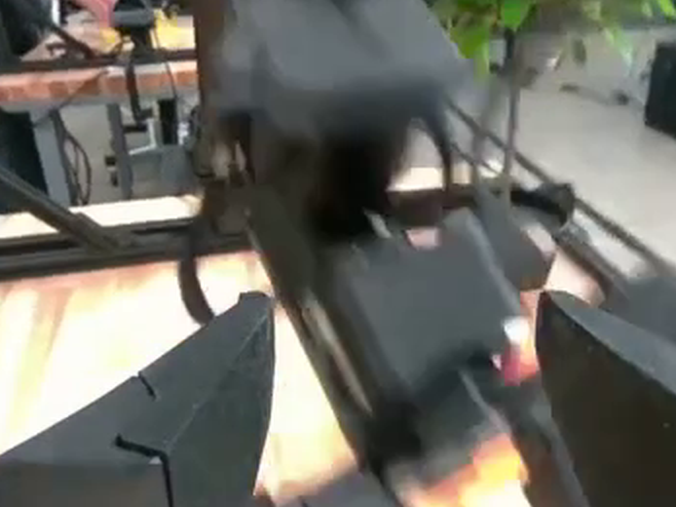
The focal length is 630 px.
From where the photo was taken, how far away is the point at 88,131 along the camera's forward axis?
259.6 cm

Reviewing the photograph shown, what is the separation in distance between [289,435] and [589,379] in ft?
1.38

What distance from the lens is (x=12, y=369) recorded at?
0.57 meters

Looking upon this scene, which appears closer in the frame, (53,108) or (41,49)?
(53,108)

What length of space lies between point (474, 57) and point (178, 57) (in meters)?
1.30

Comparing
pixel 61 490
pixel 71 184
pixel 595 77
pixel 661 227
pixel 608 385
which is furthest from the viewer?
pixel 595 77

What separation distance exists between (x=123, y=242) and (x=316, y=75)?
60.2 cm

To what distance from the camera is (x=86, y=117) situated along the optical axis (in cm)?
258.0

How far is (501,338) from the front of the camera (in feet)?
0.52

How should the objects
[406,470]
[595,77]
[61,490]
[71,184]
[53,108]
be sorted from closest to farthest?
1. [61,490]
2. [406,470]
3. [53,108]
4. [71,184]
5. [595,77]

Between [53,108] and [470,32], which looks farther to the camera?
[53,108]

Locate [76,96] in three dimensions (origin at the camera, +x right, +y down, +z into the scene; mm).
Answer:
(-661, -399, 1607)

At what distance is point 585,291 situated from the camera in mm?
624

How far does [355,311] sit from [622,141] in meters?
3.57

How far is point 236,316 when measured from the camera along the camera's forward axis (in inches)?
3.79

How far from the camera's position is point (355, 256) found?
0.536ft

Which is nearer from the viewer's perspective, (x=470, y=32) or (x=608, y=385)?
(x=608, y=385)

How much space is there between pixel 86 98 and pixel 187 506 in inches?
67.78

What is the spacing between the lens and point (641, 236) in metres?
2.40

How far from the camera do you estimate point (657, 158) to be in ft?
10.10

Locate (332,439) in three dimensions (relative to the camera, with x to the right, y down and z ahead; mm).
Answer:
(-4, 137, 477)

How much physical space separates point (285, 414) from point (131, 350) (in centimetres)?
17.3

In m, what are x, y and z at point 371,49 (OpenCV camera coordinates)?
(0.010, -0.059, 0.179)
